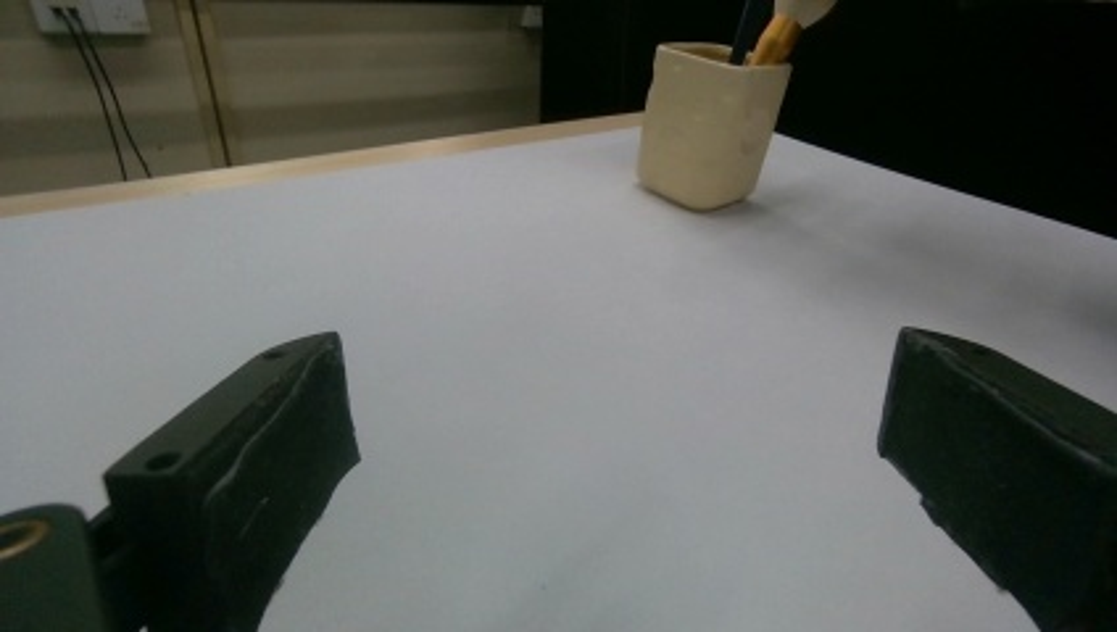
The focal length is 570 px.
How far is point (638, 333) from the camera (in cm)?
30.1
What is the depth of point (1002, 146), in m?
0.809
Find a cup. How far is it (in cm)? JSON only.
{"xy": [712, 122], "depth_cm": 40.4}
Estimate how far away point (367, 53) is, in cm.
147.3
